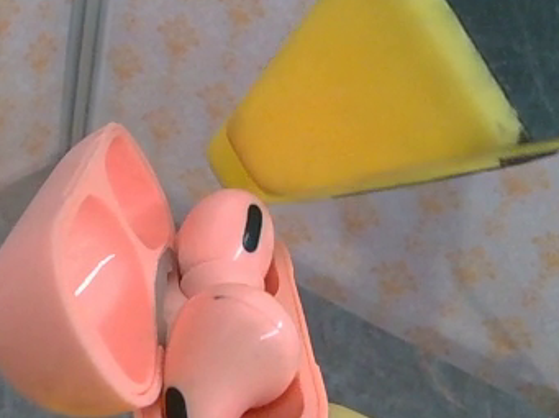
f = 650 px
I need to know which of the point at [218, 364] and the point at [168, 109] is farther from the camera.
=> Between the point at [168, 109] and the point at [218, 364], the one that lies farther from the camera is the point at [168, 109].
the point at [320, 151] further than 20 centimeters from cam
Reply YES or NO.
=> NO
Given 10 centimeters, is the point at [181, 395] nearer the camera than that? Reply YES or NO.
=> YES
Distance of the point at [174, 364] from the lens?
=> The point at [174, 364] appears at a camera distance of 6.8 centimeters.
How far off is the point at [486, 97] from whoever took this picture?
=> In camera coordinates, the point at [486, 97] has a depth of 8.5 centimeters.
what depth is the point at [56, 417] at
=> Measured from the camera, the point at [56, 417] is 54.9 centimeters away.
